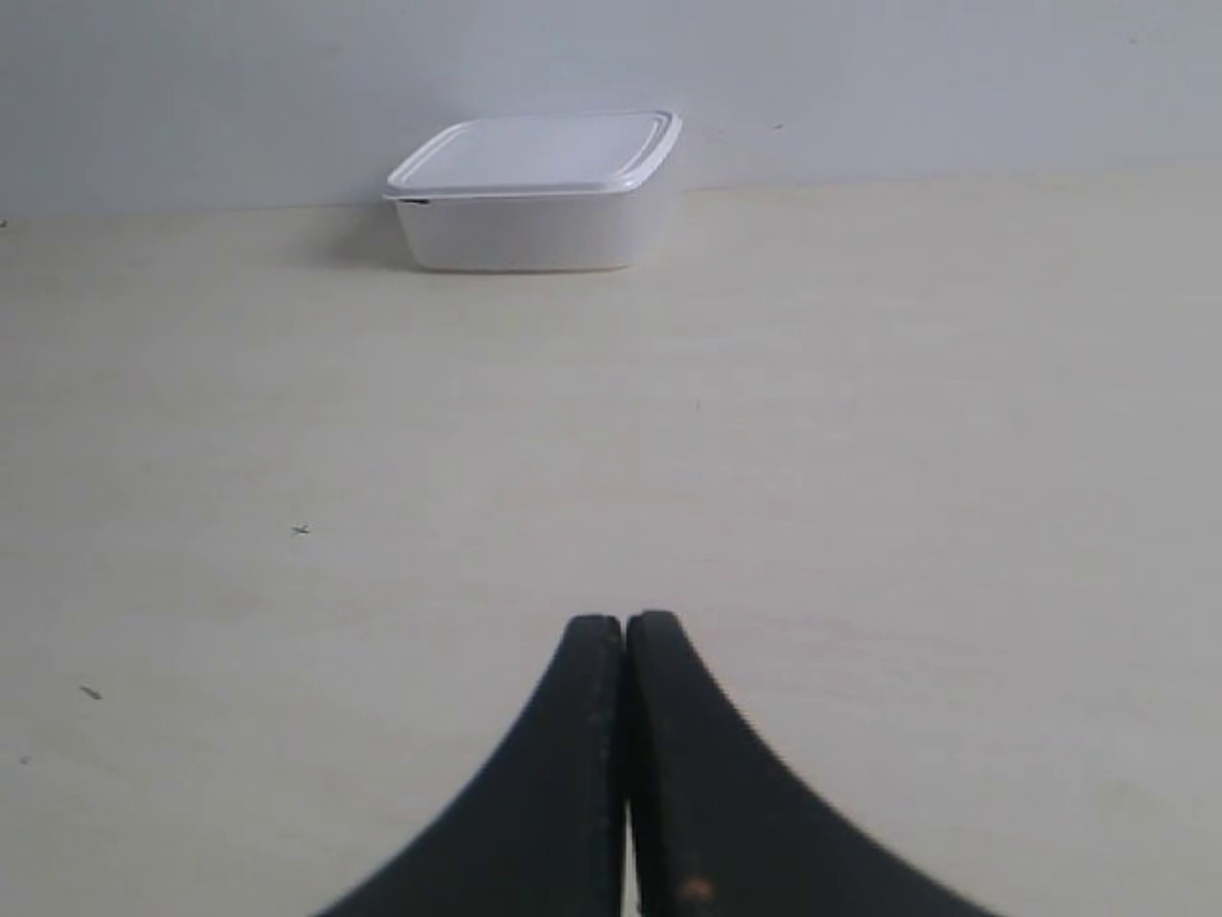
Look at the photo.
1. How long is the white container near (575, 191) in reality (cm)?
I'd guess 19.3 cm.
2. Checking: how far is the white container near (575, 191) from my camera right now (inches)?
Close to 23.1 in.
